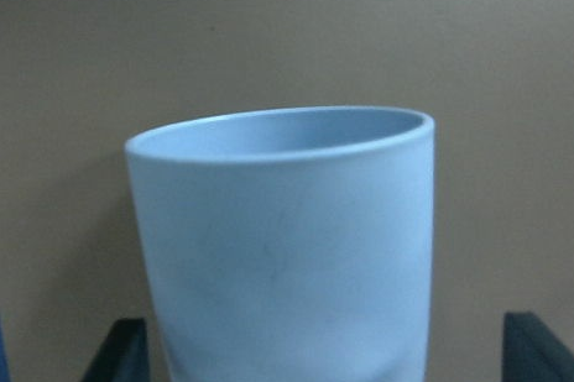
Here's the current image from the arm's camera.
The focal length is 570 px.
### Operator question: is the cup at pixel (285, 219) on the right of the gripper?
no

